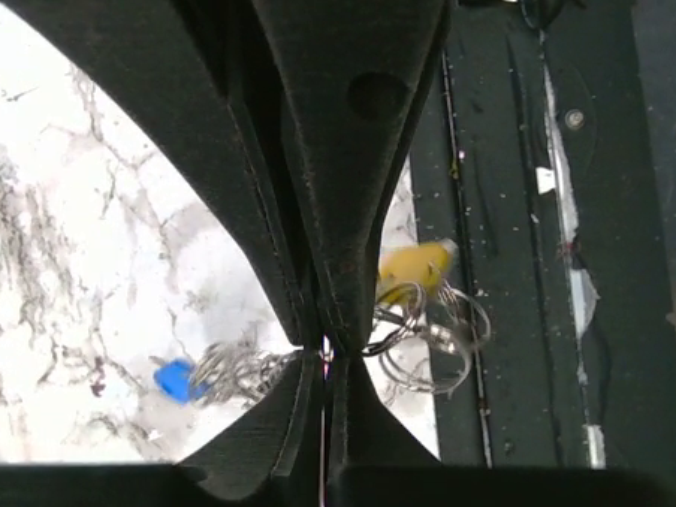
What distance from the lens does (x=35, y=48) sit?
391 mm

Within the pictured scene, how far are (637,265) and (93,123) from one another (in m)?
0.357

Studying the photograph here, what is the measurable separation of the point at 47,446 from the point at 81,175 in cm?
17.2

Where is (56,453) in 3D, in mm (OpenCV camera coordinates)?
(-176, 125, 362)

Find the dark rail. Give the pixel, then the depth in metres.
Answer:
(512,220), 0.370 metres

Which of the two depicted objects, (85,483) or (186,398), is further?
(186,398)

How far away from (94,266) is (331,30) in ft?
1.143

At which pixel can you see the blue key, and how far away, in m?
[177, 379], 0.365 m

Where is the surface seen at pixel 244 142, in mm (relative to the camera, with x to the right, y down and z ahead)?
(-13, -16, 84)

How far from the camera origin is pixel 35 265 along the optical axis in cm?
37.5

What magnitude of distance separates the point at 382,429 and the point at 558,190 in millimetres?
315

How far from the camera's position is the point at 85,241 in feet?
1.233

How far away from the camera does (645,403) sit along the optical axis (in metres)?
0.351

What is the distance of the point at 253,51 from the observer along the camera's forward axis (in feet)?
0.249

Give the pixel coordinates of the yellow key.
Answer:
(415, 266)

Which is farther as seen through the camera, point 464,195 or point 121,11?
point 464,195

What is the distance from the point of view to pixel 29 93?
0.388m

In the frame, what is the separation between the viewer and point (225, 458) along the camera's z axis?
8.0 cm

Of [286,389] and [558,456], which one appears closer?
[286,389]

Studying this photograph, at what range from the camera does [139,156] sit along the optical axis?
381mm
